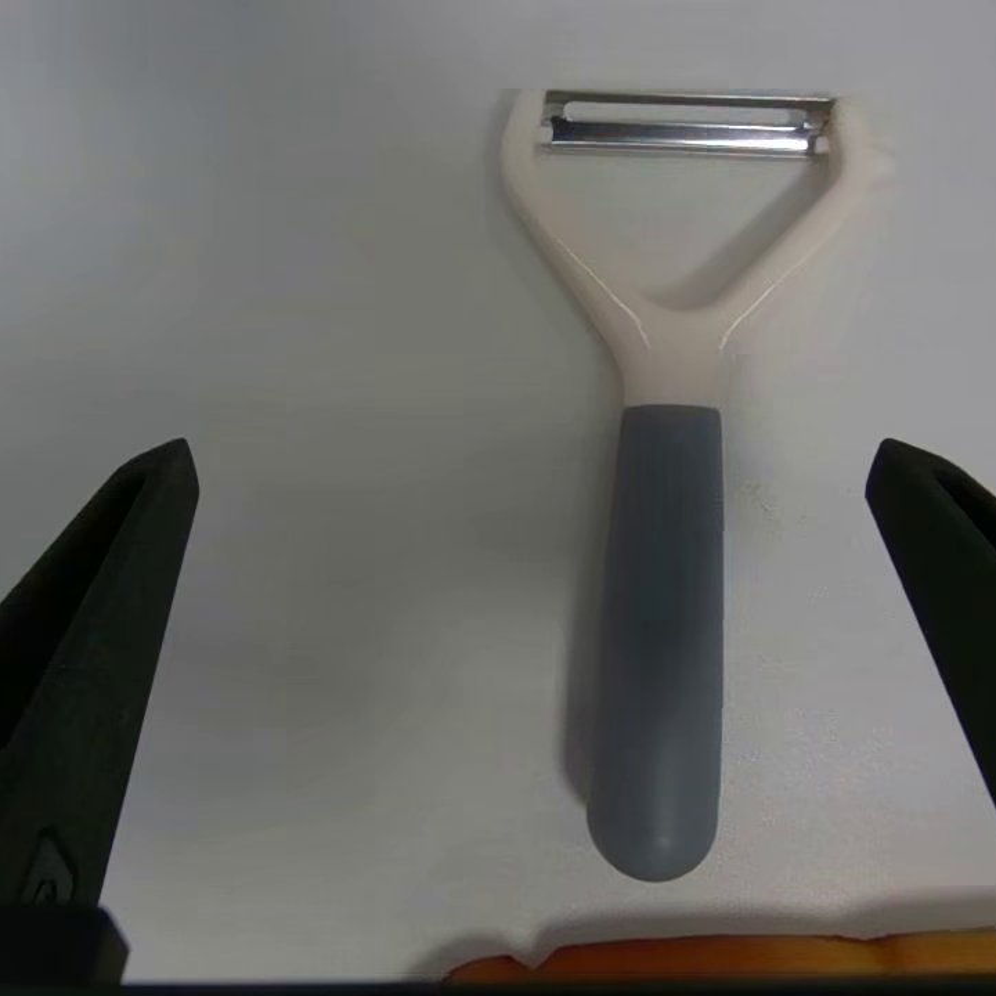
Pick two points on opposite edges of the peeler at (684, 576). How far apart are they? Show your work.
True size ≈ 14.5 cm
Edge pixels: (679, 875), (693, 94)
Size in the image = √((693 − 679)² + (875 − 94)²) = 781 px
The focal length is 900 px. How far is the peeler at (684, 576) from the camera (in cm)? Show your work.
Depth = focal length × true size / size in the image = 900 × 14.5 / 781 = 16.7 cm
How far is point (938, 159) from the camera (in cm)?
16.8
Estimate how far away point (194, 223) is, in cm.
17.6
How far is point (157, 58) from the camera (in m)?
0.175
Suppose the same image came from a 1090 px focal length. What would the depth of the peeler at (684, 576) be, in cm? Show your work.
Depth = focal length × true size / size in the image = 1090 × 14.5 / 781 = 20.2 cm
